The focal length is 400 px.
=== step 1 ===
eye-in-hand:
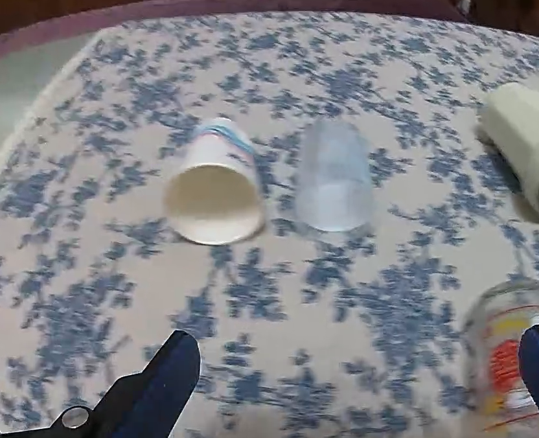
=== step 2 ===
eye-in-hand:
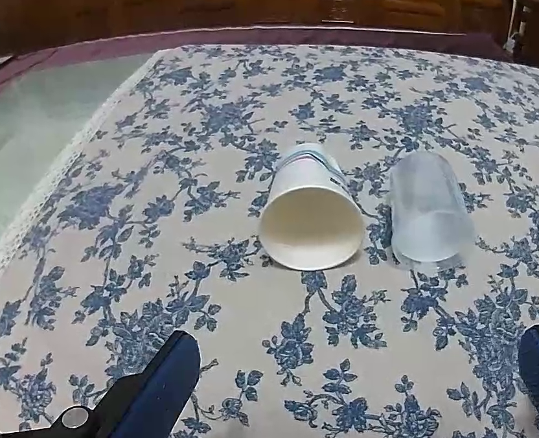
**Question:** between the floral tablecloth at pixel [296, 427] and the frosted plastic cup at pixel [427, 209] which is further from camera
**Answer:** the frosted plastic cup

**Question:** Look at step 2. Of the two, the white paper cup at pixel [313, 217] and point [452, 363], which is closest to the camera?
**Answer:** point [452, 363]

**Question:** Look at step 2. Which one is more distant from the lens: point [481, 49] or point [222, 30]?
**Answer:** point [222, 30]

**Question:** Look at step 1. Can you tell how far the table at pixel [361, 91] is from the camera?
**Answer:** 0.443m

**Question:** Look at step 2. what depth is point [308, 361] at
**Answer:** 0.230m

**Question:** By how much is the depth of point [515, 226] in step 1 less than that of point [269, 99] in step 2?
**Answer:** 0.214m

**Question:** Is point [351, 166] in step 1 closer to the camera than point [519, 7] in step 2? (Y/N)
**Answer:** Y

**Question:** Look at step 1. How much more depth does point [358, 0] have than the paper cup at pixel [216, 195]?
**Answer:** 0.787m

